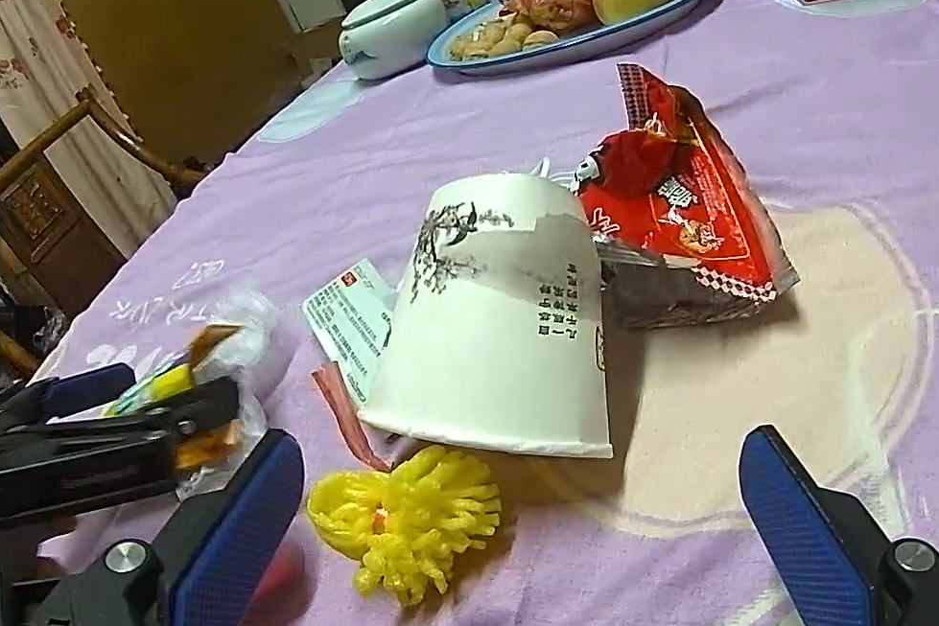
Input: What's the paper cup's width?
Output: Close to 6.5 cm.
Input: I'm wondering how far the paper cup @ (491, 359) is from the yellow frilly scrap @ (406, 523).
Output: Estimated: 5.3 cm.
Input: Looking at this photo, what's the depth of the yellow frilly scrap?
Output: It's 15.3 cm away.
